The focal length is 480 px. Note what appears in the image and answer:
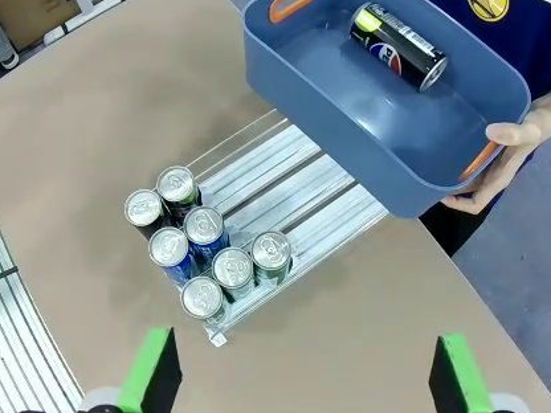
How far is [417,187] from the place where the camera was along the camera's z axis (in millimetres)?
425

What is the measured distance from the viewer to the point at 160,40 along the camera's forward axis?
87.3cm

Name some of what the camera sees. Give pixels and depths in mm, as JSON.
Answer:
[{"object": "black can", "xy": [399, 46], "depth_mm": 506}, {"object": "dispenser", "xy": [298, 193], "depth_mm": 762}]

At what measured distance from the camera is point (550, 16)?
0.469 m

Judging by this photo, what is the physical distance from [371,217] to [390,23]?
33.4 cm

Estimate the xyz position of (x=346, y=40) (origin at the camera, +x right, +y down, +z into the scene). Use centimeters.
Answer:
(8.8, -20.9, 57.1)

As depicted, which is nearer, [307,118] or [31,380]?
[307,118]

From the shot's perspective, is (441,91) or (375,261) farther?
(375,261)

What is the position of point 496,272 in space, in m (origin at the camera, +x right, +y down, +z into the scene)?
(0.819, 0.245, 1.636)

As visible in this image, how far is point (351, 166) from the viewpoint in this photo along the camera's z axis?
0.497 m

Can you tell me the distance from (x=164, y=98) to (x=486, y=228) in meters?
1.344

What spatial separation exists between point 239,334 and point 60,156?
0.443 metres

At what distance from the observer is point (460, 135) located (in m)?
0.527

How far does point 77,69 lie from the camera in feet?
2.802

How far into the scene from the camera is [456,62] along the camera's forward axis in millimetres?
505

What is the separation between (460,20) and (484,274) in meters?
1.283

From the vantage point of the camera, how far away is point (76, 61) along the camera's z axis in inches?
33.88

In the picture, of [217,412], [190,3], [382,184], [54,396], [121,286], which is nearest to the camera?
[382,184]
